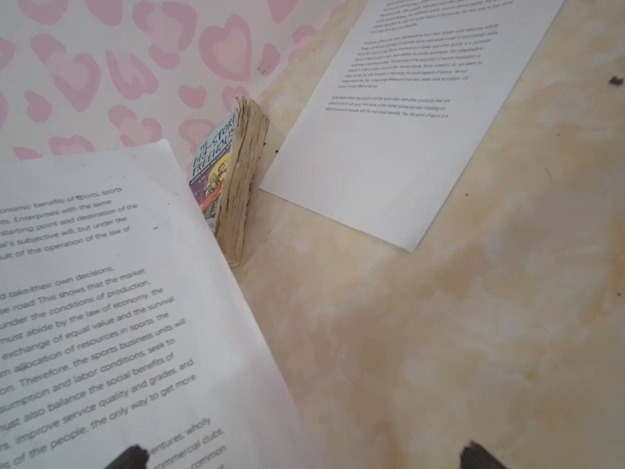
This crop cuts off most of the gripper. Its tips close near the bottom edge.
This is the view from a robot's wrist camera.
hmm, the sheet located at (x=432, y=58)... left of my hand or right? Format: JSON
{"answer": "right"}
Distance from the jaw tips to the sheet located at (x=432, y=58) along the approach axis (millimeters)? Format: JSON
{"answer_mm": 263}
